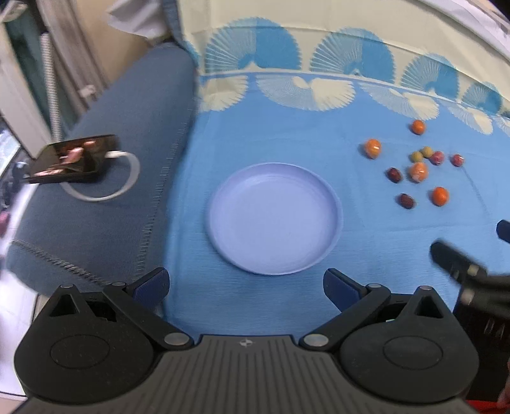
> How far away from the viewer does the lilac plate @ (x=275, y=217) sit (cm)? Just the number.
37.2
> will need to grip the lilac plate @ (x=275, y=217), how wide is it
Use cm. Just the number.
20.5
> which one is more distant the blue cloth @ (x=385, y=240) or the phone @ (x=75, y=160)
blue cloth
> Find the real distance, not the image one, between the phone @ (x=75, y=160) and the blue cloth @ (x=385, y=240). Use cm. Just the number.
47.1
